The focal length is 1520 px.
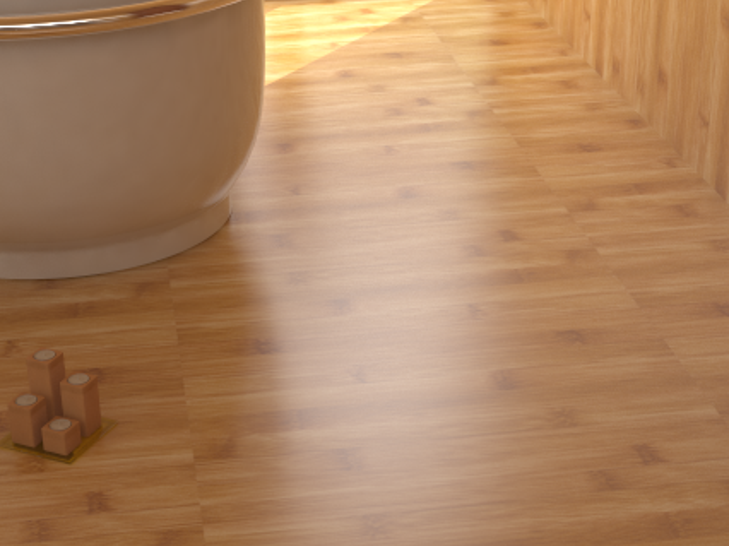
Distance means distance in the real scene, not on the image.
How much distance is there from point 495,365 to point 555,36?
1923 millimetres

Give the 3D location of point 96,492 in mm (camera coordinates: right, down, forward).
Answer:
(-398, 325, 2222)

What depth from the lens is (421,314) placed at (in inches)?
108

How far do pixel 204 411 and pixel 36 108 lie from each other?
0.61 meters

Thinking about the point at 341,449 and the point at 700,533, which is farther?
the point at 341,449

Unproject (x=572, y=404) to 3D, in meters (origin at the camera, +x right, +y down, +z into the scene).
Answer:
(0.33, 0.21, 2.46)

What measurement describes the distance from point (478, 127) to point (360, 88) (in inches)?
16.2

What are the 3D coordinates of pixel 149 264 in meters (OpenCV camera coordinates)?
(-0.42, -0.02, 2.95)

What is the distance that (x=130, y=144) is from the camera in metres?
2.69

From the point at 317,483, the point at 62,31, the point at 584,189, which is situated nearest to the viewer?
the point at 317,483

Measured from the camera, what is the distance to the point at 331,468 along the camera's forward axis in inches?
90.0

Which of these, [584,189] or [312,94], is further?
[312,94]

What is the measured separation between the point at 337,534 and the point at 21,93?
978 mm

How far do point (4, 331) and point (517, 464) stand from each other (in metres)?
0.98

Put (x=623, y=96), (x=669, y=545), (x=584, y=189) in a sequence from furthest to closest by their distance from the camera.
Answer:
(x=623, y=96) → (x=584, y=189) → (x=669, y=545)

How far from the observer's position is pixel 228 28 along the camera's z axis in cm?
275

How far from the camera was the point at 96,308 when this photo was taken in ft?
9.11

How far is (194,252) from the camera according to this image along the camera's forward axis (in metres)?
3.00

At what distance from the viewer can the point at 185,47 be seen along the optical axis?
8.76 feet

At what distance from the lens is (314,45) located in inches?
167

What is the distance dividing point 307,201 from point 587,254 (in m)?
0.62

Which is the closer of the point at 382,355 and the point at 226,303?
the point at 382,355

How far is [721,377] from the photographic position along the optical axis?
254 cm
